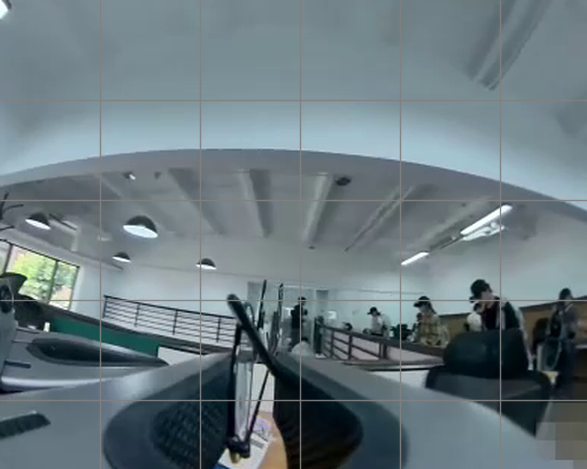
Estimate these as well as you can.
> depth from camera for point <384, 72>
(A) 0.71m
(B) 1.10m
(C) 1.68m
C
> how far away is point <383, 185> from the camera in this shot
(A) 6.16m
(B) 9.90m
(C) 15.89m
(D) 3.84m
D
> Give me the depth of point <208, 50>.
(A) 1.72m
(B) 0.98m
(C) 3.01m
A
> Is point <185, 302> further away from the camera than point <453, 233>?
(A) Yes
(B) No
A
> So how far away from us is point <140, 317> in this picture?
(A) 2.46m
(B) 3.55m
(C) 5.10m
C
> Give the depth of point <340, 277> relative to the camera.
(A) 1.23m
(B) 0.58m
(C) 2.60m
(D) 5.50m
D
